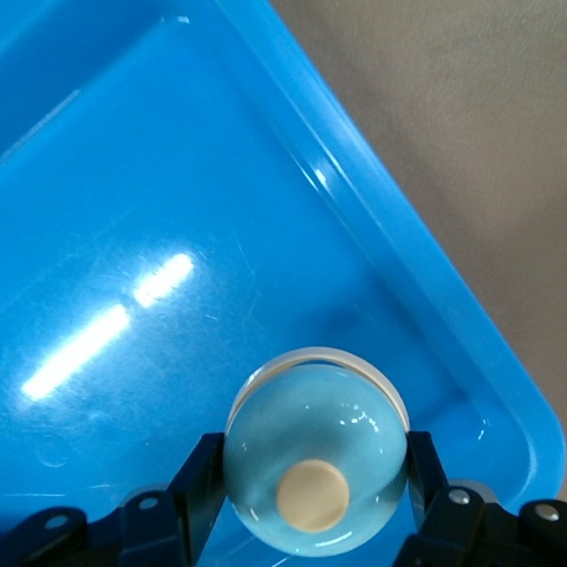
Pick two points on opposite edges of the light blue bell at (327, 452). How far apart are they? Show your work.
True span ≈ 5.5 cm
Edge pixels: (225, 452), (405, 452)
Span in the image = 405 - 225 = 180 px
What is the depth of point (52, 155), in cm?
18.3
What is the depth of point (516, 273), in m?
0.190
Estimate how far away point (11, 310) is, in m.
0.197
